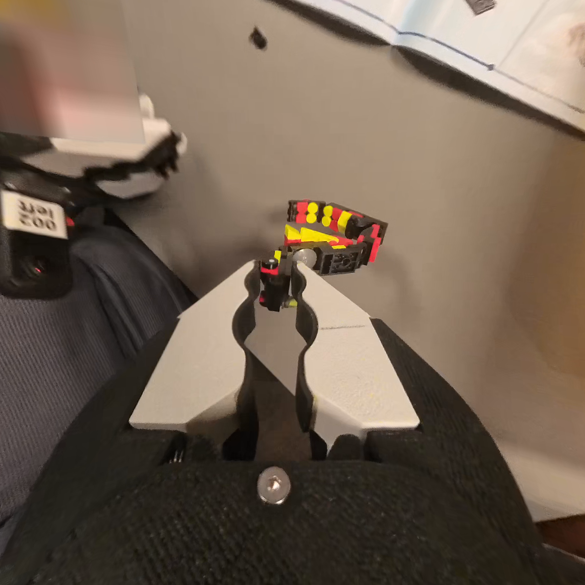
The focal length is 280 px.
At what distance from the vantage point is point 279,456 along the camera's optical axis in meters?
1.475

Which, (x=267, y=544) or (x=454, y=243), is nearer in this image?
(x=267, y=544)

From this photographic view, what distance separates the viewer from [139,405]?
6.6cm

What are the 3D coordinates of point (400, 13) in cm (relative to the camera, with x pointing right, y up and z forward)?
(6.7, 17.4, 17.8)

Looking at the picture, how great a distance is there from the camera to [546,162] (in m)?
0.178

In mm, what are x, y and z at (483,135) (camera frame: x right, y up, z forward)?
(121, 100, 186)

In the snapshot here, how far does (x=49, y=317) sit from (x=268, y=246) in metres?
0.252

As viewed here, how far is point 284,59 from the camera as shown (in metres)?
0.221

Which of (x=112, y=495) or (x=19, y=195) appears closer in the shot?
(x=112, y=495)

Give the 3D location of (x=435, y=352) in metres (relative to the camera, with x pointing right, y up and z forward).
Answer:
(0.121, -0.052, 0.250)

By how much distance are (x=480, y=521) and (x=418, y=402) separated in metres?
0.024

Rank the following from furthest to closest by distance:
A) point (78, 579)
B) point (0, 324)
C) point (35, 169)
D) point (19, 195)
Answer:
point (0, 324) > point (19, 195) > point (35, 169) > point (78, 579)

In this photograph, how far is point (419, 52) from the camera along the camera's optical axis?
0.176 metres

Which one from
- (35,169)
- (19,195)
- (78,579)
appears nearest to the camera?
(78,579)

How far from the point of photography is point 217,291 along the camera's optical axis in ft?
0.354

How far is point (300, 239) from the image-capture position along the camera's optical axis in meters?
0.159

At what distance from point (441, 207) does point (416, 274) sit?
5.4 cm

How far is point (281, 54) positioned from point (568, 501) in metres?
0.425

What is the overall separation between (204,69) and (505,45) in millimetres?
230

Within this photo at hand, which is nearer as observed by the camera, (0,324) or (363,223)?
(363,223)

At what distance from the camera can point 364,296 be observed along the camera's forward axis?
26.1 cm

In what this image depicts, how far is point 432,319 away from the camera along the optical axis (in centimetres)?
24.2

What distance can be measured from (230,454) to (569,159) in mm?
430
